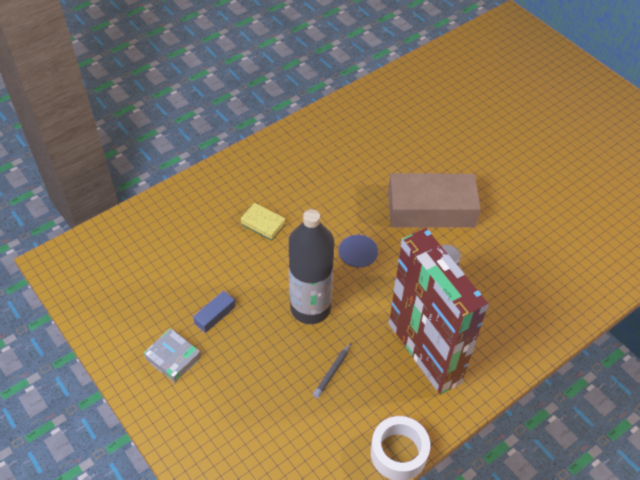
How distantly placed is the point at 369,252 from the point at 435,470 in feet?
3.18

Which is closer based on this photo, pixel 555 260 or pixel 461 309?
pixel 461 309

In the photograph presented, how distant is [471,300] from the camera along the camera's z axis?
1390 mm

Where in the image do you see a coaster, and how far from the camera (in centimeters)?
(358, 251), 181.4 centimeters

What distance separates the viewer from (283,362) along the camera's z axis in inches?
64.95

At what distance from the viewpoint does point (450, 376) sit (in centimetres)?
155.9

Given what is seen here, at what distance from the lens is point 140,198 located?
1.90 m

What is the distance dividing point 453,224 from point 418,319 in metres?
0.37

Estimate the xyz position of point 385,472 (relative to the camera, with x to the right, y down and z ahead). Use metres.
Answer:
(0.121, 0.428, 1.496)

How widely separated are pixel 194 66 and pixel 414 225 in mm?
1989

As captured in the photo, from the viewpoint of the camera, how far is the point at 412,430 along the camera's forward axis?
5.004ft

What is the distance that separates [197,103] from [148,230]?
1.66m

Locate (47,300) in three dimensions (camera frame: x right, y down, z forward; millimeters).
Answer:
(-581, 129, 1731)

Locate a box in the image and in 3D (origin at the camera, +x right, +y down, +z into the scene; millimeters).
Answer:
(433, 200), at (255, -89, 1824)

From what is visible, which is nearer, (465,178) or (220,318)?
(220,318)

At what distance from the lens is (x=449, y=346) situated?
58.05 inches

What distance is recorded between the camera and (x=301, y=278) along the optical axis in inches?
61.95

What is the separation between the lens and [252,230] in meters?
1.85

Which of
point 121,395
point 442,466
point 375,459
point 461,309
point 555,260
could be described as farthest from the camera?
point 442,466
